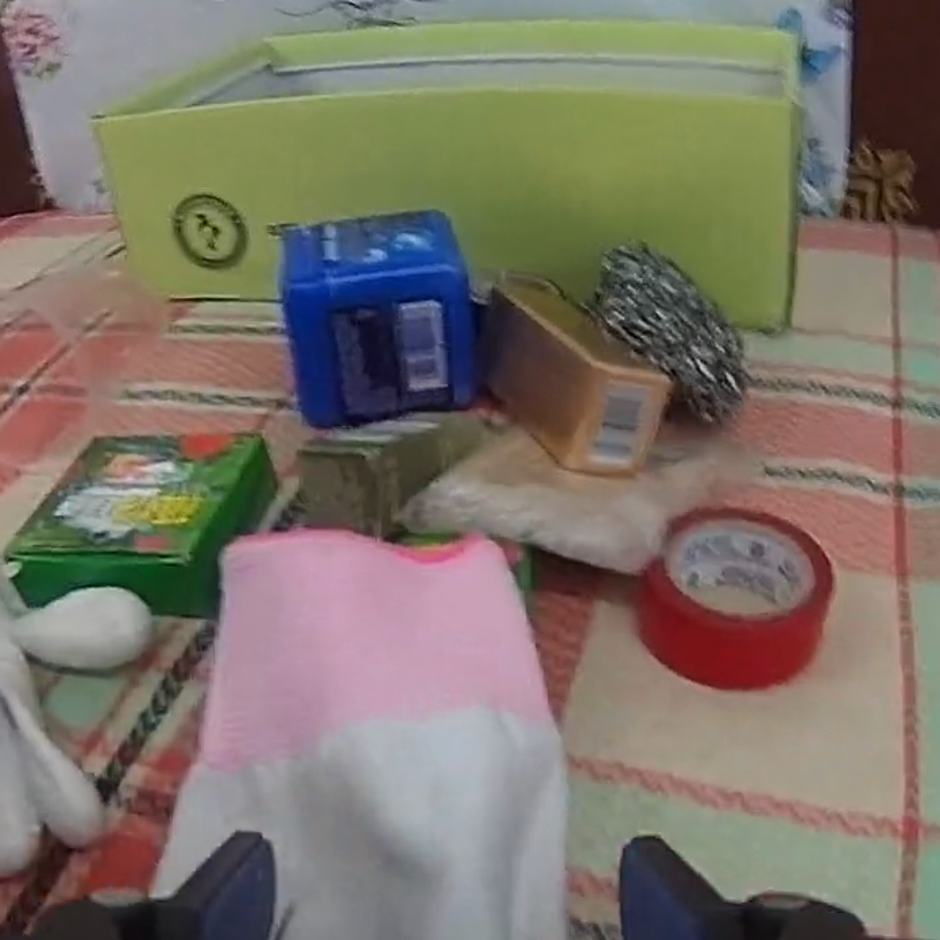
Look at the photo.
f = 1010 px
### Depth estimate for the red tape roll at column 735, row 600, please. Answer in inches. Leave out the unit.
8.9

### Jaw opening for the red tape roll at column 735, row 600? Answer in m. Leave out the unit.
0.046

